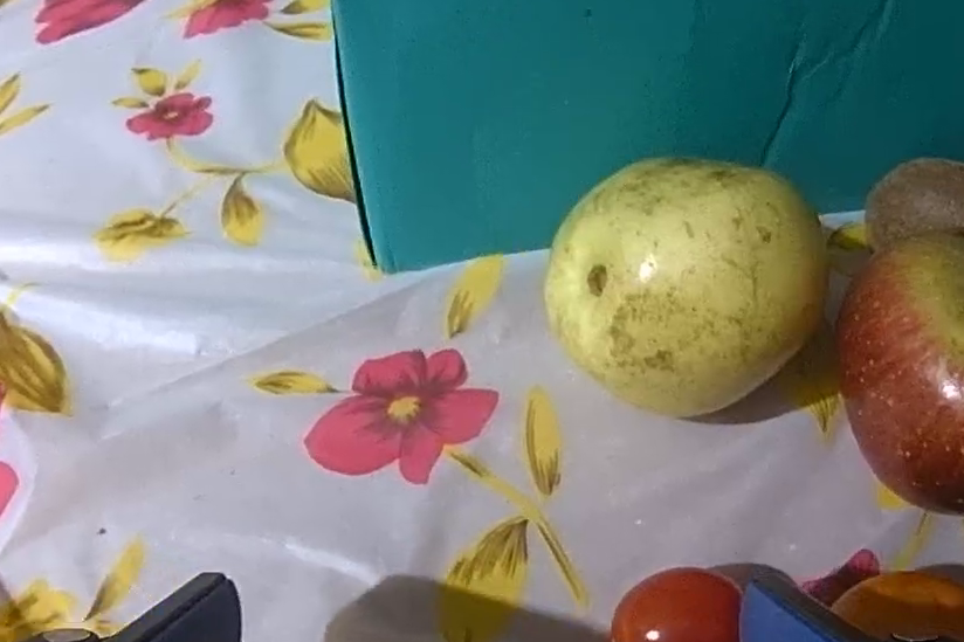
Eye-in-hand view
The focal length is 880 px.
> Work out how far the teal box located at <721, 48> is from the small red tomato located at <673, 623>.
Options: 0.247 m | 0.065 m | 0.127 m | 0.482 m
0.127 m
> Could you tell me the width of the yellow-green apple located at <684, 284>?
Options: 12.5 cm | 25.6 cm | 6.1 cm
6.1 cm
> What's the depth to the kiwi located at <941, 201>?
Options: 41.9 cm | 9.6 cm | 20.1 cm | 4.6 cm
20.1 cm
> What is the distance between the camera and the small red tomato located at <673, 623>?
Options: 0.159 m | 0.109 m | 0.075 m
0.159 m
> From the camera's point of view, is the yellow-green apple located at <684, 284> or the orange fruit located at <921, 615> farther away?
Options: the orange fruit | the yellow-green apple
the yellow-green apple
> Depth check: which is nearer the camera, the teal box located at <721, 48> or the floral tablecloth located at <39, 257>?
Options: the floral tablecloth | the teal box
the teal box
